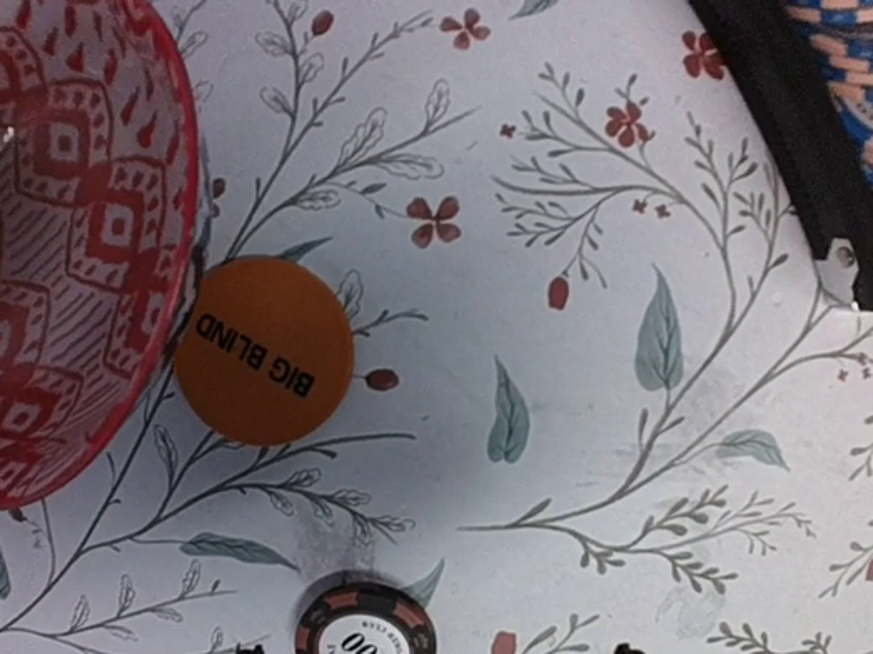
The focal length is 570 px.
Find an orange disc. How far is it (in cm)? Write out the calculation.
Pixel: (266, 351)
Edge pixels: (236, 441), (300, 267)
Apparent span = √((300 - 236)² + (441 - 267)²) = 185 px
True span ≈ 4.8 cm
Distance = focal length × true span / apparent span = 570 × 4.8 / 185 = 14.8 cm
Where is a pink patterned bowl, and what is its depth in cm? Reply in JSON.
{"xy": [54, 125], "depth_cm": 11.7}
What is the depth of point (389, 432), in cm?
14.5
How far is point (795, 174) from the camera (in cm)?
12.7
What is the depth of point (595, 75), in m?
0.13
